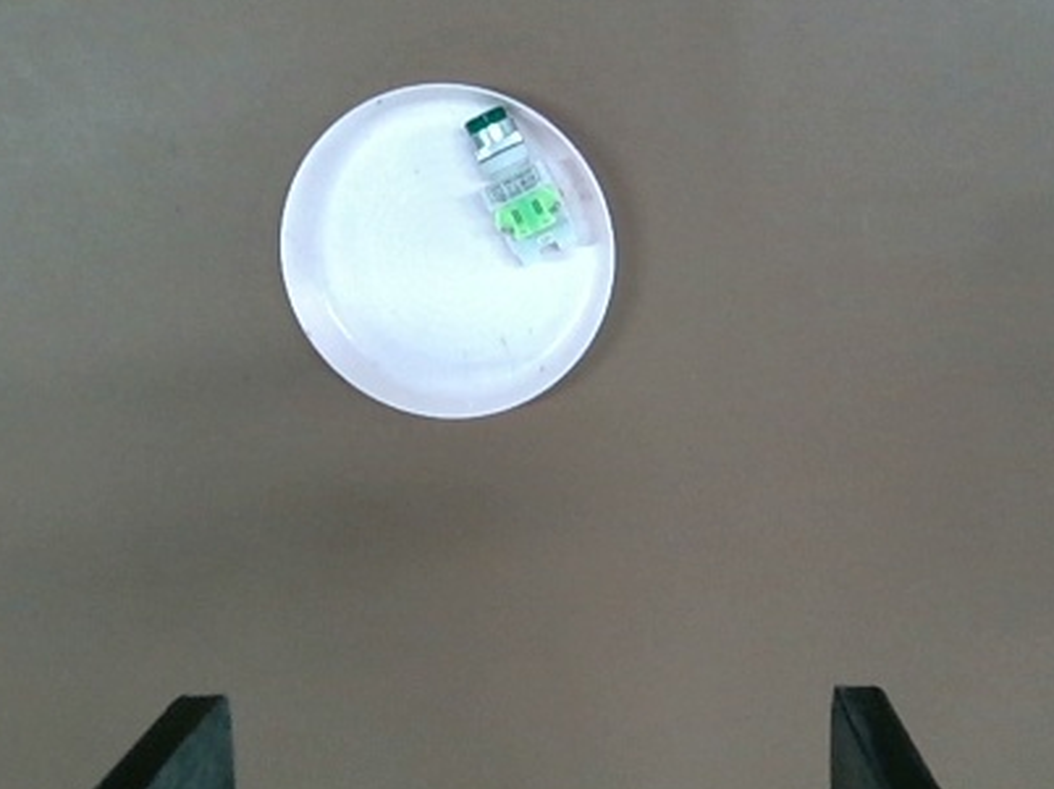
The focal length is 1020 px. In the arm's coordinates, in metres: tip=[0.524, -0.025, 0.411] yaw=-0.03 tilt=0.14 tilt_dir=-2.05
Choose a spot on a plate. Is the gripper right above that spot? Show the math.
Plate: at (412, 297)
Where the gripper would land: (630, 279)
Offset right in the image ≈ -0.124 m
Offset up in the image ≈ -0.009 m
Image right, in the arm's axes = (cos(yaw), sin(yaw)) = (cos(-0.03), sin(-0.03)) = (1.000, -0.030)
Image up, in the arm's axes = (-sin(yaw), cos(yaw)) = (0.030, 1.000)
Move = offset right * image right + offset up * image up = -0.124 * (1.000, -0.030) + (-0.009) * (0.030, 1.000) = (-0.124, -0.005) m
New position = tip + move = (0.524, -0.025) + (-0.124, -0.005) = (0.400, -0.030) m
Length of the move = sqrt((-0.124)^2 + (-0.005)^2) = 0.124 m
Lined up (within 0.02 m)? 0.124 >= 0.02, so no
